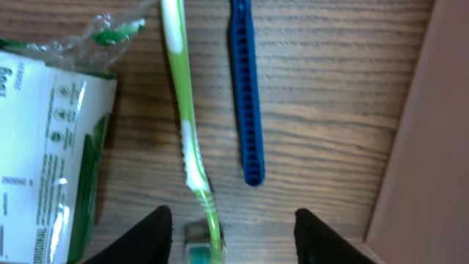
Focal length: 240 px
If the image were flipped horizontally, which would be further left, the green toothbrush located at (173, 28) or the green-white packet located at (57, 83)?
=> The green toothbrush.
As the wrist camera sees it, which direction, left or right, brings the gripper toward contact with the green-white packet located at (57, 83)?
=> Left.
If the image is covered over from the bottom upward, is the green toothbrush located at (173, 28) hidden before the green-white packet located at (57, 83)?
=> No.
